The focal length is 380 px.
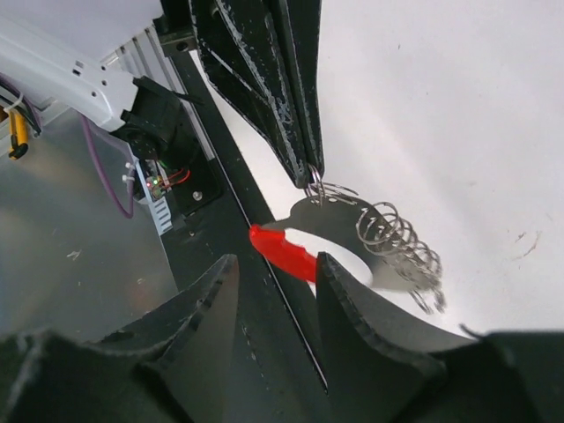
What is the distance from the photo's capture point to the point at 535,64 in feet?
1.543

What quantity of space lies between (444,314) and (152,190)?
0.444 m

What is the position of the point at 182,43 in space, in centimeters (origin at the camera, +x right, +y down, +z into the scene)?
(-5.0, -8.4, 19.1)

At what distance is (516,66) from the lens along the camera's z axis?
1.565 feet

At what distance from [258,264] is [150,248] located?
17.7 cm

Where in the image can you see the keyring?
(385, 231)

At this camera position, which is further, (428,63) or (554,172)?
(428,63)

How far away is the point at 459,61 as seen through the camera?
0.503m

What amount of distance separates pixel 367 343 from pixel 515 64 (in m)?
0.538

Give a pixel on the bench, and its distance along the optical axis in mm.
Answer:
(478, 106), 476 mm

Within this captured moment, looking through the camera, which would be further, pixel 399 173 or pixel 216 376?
pixel 399 173

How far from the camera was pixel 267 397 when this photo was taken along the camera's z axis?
1.443 feet

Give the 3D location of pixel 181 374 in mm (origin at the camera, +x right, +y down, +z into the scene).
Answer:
(-17, 27, 63)

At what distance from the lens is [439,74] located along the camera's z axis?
506 mm

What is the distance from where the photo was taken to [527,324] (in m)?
0.386

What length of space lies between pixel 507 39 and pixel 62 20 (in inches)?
28.31

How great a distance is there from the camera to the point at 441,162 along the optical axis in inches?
18.37

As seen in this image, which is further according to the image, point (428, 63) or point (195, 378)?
point (428, 63)

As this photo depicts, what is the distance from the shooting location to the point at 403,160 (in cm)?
48.3
